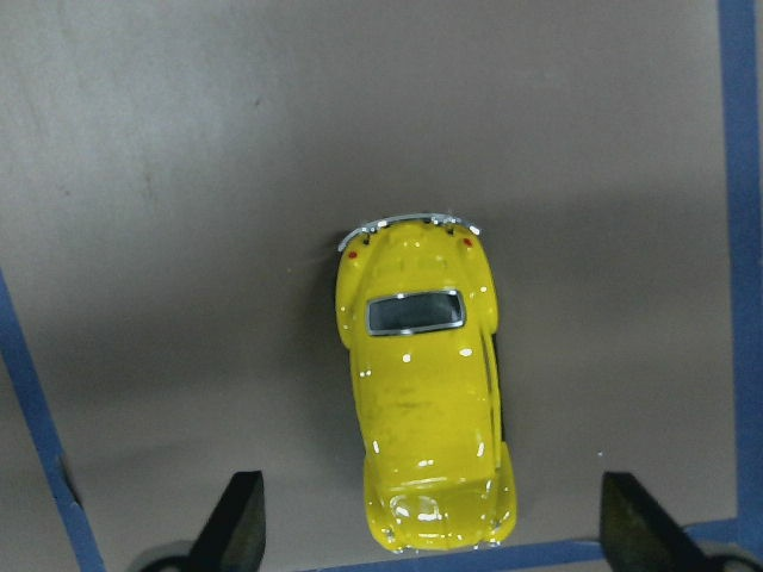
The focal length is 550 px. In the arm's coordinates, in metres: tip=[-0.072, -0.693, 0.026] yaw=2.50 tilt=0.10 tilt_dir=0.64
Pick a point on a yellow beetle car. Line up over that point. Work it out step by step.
Yellow beetle car: pixel (417, 304)
Where the gripper would land: (427, 486)
Offset right in the image ≈ -0.002 m
Offset up in the image ≈ 0.055 m
Image right, in the arm's axes = (cos(yaw), sin(yaw)) = (cos(2.50), sin(2.50)) = (-0.801, 0.598)
Image up, in the arm's axes = (-sin(yaw), cos(yaw)) = (-0.598, -0.801)
Move = offset right * image right + offset up * image up = -0.002 * (-0.801, 0.598) + 0.055 * (-0.598, -0.801) = (-0.031, -0.045) m
Goal = tip + move = (-0.072, -0.693) + (-0.031, -0.045) = (-0.103, -0.738) m
Distance to move = sqrt((-0.031)^2 + (-0.045)^2) = 0.055 m
Lined up already (within 0.02 m)? 0.055 >= 0.02, so no
